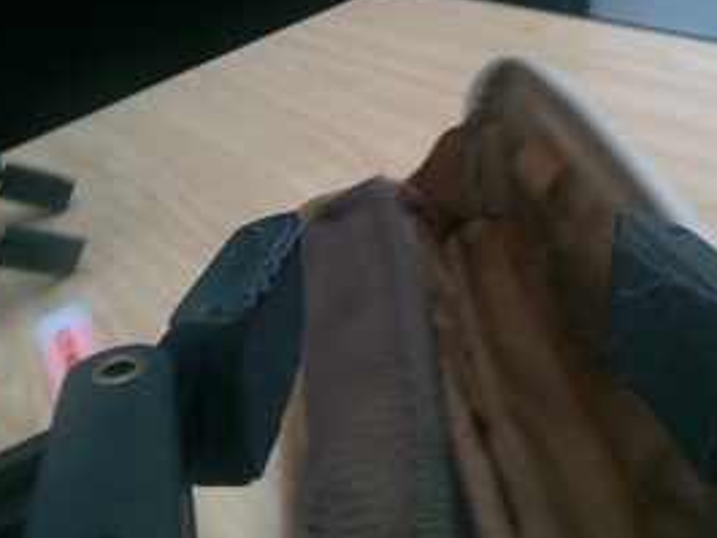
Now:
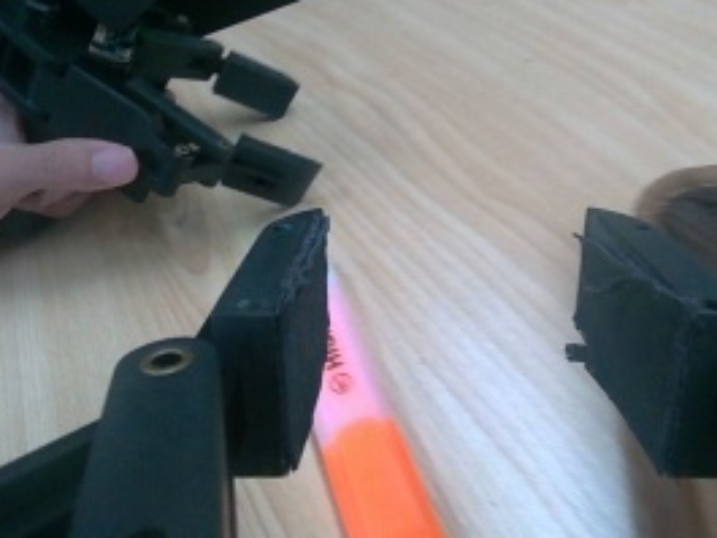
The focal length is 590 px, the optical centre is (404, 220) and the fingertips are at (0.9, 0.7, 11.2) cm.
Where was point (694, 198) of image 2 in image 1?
[321, 215]
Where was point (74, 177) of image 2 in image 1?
out of view
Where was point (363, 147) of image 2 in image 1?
[130, 223]
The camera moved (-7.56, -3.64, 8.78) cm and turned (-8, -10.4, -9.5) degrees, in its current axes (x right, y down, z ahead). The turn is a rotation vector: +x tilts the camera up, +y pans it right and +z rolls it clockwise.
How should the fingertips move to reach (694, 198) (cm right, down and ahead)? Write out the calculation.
Match in image 1: (321, 215)
Lens distortion: small
Corrected for the turn = (321, 215) rotated by (8, 10.4, 9.5) degrees = (437, 128)
Shift in x = 437 - 694 = -257 px
Pixels from centre = 437 - 404 = 33 px
Depth = (focal length * move right - pixels from centre * move ahead) / shift = (590 * (-7.56) - 33 * 8.78) / (-257) = (-4460.4 - 289.74) / (-257) = -4750.14 / (-257) = 18.5 cm
Right of the camera = (x - centre x) * depth / focal length = (694 - 404) * 18.5 / 590 = 9.1 cm
Down from the camera = (y - centre y) * depth / focal length = (198 - 220) * 18.5 / 590 = -0.7 cm
Offset = (right, down, depth) - fingertips = (9.1, -0.7, 18.5) - (0.9, 0.7, 11.2) = (8.2, -1.4, 7.3) cm
Would closing now pinch that exact spot? no
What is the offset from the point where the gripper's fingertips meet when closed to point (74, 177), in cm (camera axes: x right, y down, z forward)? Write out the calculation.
Match in image 1: out of view, so can't triangulate
Depth ~ 21.9 cm
Right of the camera ~ -12.4 cm
Down from the camera ~ -1.6 cm
Offset = (right, down, depth) - fingertips = (-12.4, -1.6, 21.9) - (0.9, 0.7, 11.2) = (-13.3, -2.3, 10.7) cm
Would closing now pinch that exact spot? no
